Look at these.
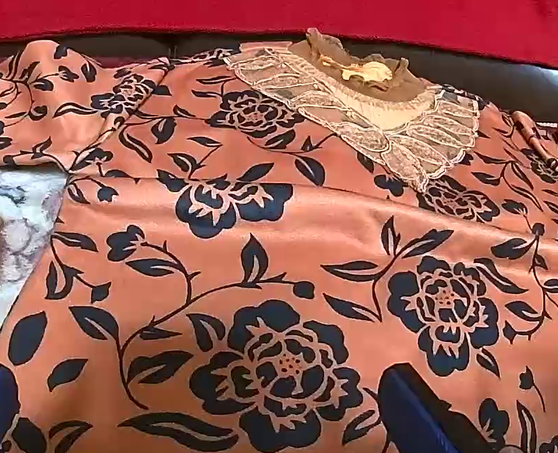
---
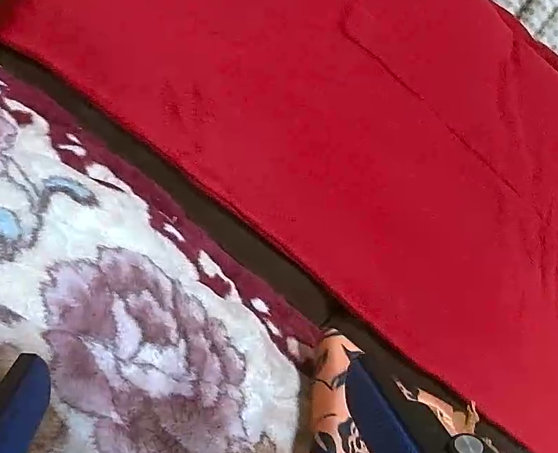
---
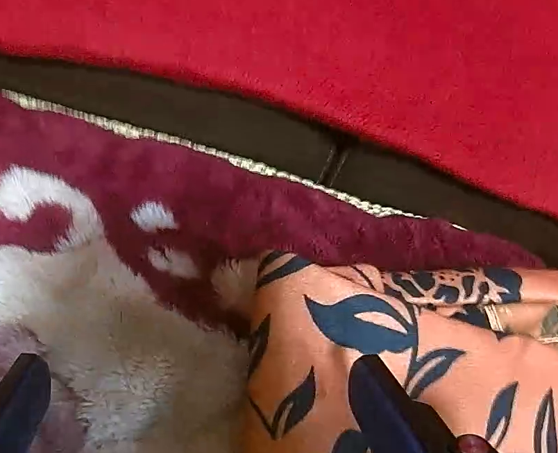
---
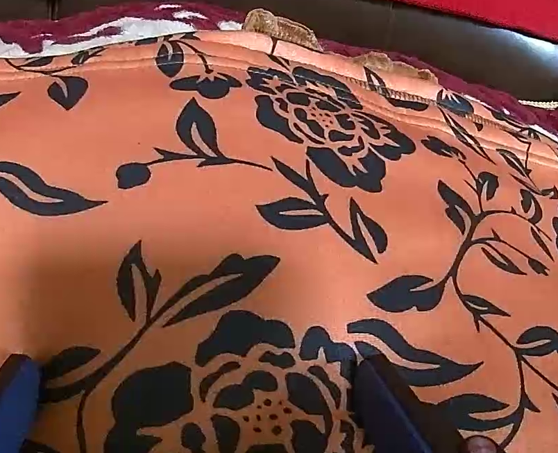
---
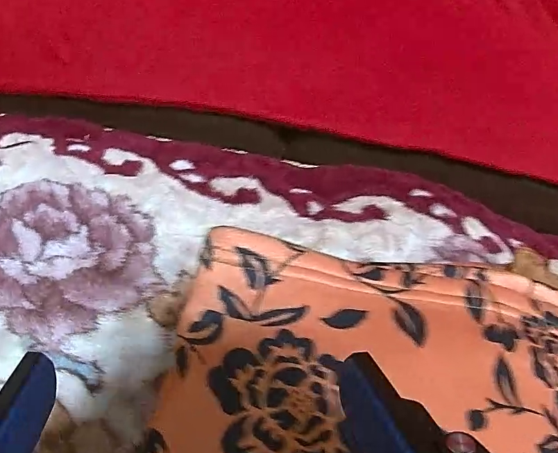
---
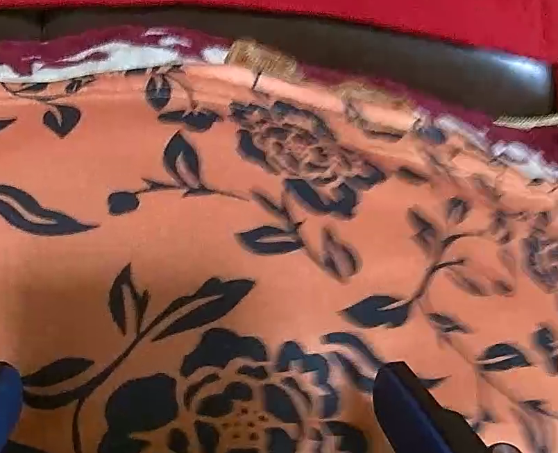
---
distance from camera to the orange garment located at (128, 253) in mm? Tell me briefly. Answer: From the lens, the orange garment located at (128, 253) is about 132 mm away.
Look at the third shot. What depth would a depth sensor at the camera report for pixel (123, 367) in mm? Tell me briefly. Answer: The camera is separated from pixel (123, 367) by 129 mm.
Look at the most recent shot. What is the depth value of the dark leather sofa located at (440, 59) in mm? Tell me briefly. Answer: Looking through the camera, the dark leather sofa located at (440, 59) is about 425 mm away.
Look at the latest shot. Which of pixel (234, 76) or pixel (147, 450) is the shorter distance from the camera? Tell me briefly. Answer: Checking pixel (234, 76) against pixel (147, 450), the one with less depth is pixel (147, 450).
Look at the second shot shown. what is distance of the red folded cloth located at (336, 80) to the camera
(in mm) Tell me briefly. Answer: The red folded cloth located at (336, 80) appears at a camera distance of 449 mm.
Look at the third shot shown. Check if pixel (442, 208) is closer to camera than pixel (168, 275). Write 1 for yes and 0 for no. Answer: 0
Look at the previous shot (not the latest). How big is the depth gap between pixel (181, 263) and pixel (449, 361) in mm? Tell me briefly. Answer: Relative to pixel (449, 361), pixel (181, 263) is further back by 77 mm.
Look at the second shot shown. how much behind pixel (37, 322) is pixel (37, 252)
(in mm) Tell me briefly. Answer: Behind pixel (37, 322), at a greater camera distance, sits pixel (37, 252), by 31 mm.
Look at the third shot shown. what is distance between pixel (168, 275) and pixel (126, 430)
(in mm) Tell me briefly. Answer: The distance of pixel (168, 275) from pixel (126, 430) is about 61 mm.
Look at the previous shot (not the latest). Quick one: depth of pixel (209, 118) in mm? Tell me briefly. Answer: The distance between the lens and pixel (209, 118) is 416 mm.
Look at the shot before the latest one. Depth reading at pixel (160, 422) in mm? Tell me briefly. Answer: The distance between the lens and pixel (160, 422) is 167 mm.
